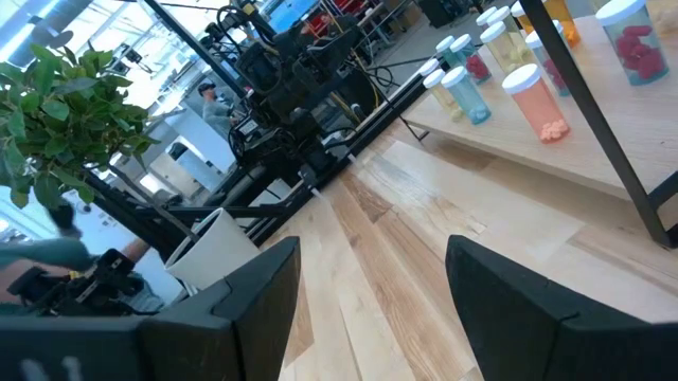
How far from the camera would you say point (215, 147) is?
376.5 cm

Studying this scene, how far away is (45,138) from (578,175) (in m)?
0.549

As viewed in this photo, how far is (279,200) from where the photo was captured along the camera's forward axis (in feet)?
2.995

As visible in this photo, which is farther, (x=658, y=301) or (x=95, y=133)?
(x=95, y=133)

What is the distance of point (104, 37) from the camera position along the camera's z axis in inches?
129.09

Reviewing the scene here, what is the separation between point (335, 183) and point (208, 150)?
3371 millimetres

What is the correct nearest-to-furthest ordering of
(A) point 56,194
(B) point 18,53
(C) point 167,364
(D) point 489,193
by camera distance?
(C) point 167,364 → (D) point 489,193 → (A) point 56,194 → (B) point 18,53

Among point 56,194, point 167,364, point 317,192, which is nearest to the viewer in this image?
point 167,364

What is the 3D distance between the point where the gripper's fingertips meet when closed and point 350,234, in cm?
40.7

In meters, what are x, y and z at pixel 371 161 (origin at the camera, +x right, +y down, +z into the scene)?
(0.058, -0.058, 0.671)

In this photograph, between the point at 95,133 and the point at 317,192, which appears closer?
the point at 95,133

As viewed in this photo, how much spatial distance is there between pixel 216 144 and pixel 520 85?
3843 mm

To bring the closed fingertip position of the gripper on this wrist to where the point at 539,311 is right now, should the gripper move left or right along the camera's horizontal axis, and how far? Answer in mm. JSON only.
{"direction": "right", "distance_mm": 25}

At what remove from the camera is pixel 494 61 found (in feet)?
1.574

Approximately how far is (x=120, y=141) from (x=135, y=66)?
360.0cm

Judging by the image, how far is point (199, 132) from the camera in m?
3.700

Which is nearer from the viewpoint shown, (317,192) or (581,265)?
(581,265)

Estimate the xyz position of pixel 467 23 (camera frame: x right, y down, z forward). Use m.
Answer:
(1.211, -1.607, 3.268)

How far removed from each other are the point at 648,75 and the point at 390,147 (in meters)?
0.427

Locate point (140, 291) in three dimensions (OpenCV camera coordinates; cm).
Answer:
(-42.0, 21.0, 71.0)

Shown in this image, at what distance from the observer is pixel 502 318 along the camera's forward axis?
2.91 inches

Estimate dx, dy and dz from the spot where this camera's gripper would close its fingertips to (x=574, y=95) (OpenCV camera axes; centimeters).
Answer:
(10.5, -6.6, 5.9)

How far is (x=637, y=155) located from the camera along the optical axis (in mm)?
216

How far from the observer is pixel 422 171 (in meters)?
0.497

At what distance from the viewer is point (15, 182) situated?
432mm

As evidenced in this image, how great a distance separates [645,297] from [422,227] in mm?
221

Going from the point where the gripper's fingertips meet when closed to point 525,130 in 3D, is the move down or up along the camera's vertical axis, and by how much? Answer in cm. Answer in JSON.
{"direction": "up", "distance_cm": 7.4}
